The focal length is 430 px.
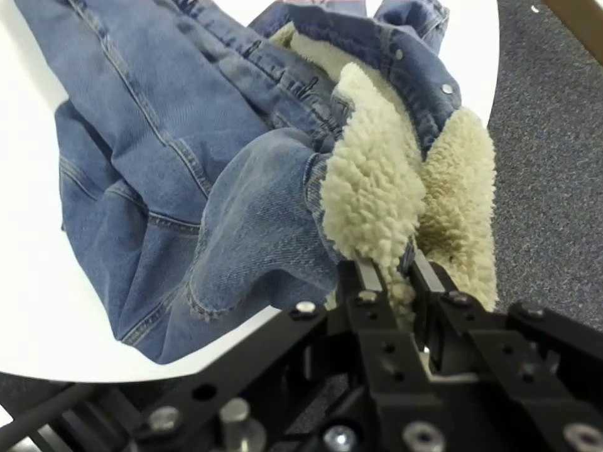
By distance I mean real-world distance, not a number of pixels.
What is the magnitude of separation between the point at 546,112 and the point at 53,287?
1722 mm

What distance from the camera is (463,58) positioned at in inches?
28.65

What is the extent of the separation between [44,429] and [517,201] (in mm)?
1608

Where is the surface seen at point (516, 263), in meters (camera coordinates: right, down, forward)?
(0.753, 0.133, 1.501)

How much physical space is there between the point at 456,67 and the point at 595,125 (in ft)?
4.20

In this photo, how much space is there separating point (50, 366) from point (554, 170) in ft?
5.52

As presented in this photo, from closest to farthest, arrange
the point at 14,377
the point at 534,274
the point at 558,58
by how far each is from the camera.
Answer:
the point at 14,377 → the point at 534,274 → the point at 558,58

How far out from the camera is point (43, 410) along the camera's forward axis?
81.6 cm

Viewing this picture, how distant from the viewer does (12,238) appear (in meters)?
0.58

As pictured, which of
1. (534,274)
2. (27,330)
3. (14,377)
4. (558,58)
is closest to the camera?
(27,330)

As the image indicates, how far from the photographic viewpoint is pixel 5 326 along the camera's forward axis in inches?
22.25

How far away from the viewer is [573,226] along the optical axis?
1.56m

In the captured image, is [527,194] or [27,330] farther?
[527,194]

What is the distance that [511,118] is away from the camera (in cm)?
160.5

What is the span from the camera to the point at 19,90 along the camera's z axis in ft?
1.97

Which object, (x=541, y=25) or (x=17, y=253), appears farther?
(x=541, y=25)

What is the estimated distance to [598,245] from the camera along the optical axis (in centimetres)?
156.8

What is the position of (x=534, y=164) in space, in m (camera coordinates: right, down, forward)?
(0.863, -0.227, 1.585)

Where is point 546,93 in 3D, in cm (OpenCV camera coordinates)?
(94.1, -50.7, 164.4)

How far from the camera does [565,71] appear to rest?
1672mm

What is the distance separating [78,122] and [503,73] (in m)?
1.57

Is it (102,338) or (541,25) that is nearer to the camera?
(102,338)

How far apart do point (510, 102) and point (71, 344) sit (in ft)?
5.36
